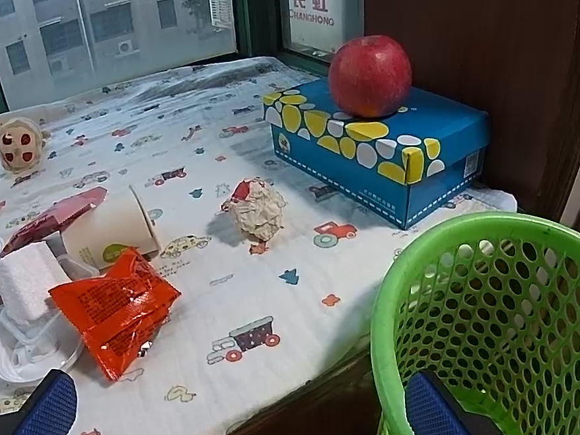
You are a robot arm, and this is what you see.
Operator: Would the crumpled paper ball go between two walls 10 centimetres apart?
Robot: Yes
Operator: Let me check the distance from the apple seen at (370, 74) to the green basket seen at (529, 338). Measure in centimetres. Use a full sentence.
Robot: The actual distance between the apple and the green basket is close to 30.8 centimetres.
